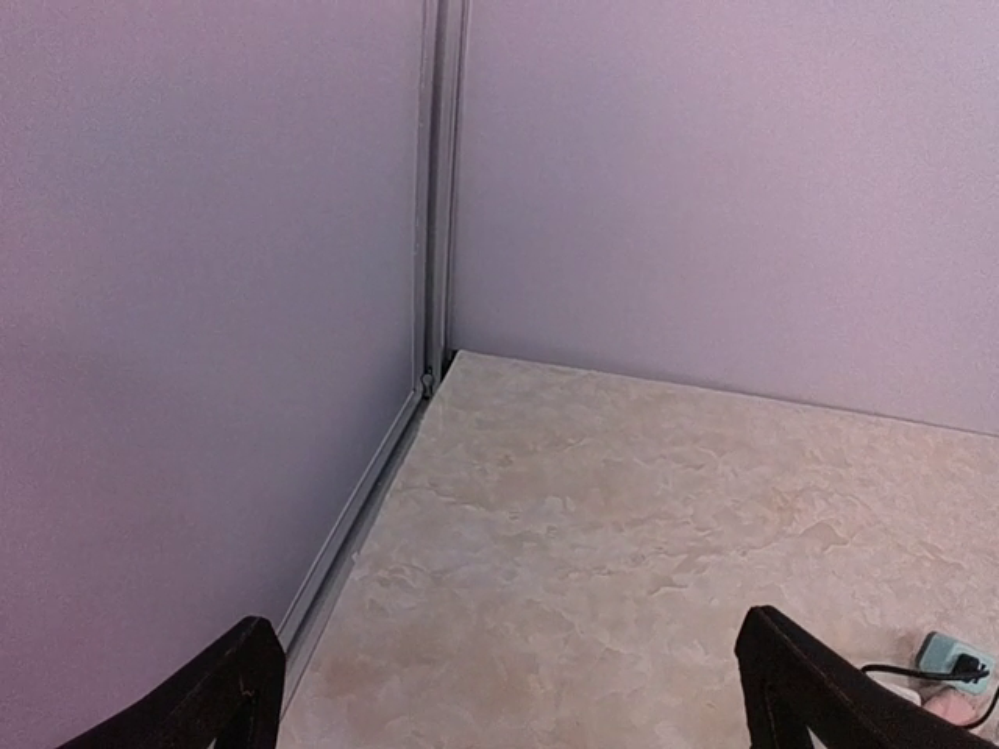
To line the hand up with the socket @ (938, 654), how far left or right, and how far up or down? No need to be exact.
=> 26 cm to the right, then 16 cm down
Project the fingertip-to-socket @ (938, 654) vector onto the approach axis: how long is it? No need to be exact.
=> Around 7 cm
